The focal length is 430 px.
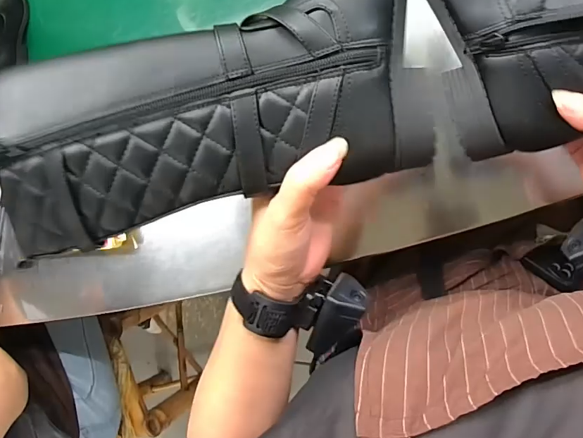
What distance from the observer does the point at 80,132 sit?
0.241 meters

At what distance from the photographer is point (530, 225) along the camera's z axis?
0.401m

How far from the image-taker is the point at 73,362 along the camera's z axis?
2.351 feet

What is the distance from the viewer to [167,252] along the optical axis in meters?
0.447

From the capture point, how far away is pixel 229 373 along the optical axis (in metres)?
0.329

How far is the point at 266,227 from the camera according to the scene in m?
0.270

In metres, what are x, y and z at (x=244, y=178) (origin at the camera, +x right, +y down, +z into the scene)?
(-0.028, -0.023, 0.255)

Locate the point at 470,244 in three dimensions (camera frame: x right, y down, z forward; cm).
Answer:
(17.7, 2.8, 40.7)

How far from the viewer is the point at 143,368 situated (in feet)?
4.334

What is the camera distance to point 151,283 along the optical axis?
457mm

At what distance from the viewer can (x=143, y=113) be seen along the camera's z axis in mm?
245

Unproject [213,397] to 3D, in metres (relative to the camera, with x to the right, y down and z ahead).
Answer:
(-0.072, 0.149, 0.340)
